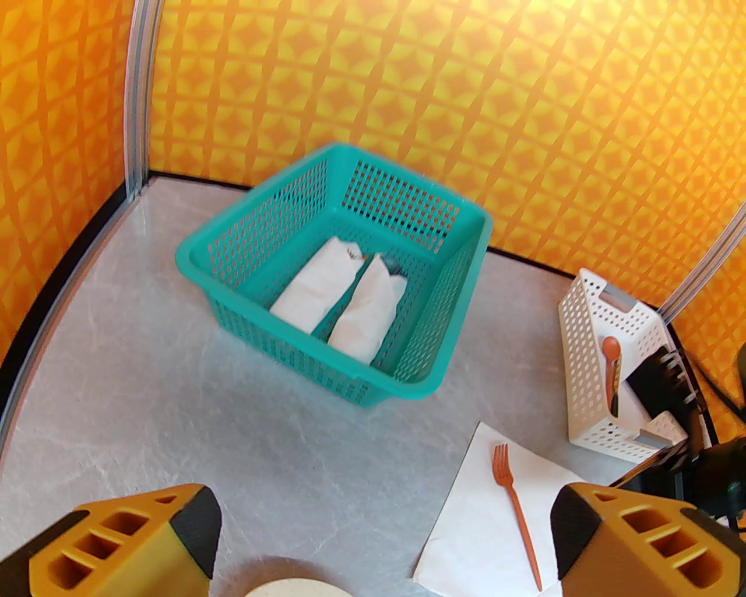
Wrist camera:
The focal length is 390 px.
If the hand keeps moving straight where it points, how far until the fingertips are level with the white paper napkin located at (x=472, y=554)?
Around 0.108 metres to go.
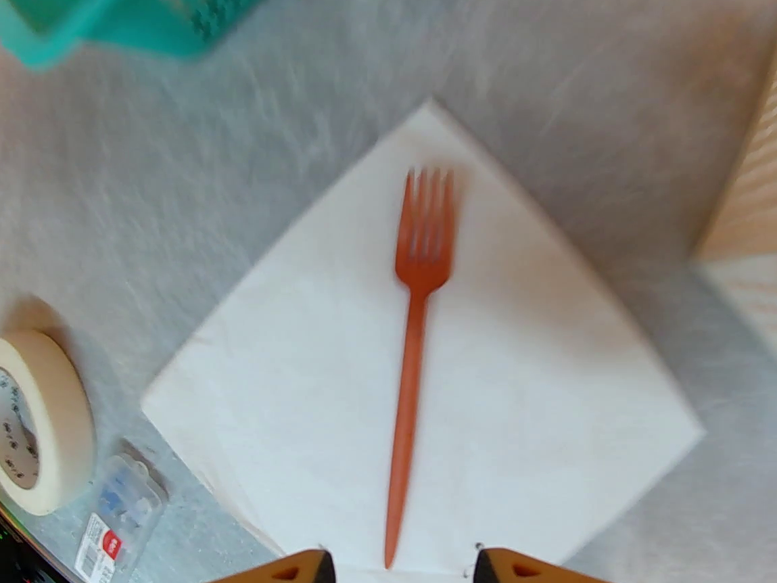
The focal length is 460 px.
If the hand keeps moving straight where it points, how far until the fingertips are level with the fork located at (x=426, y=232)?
Around 0.121 metres to go.
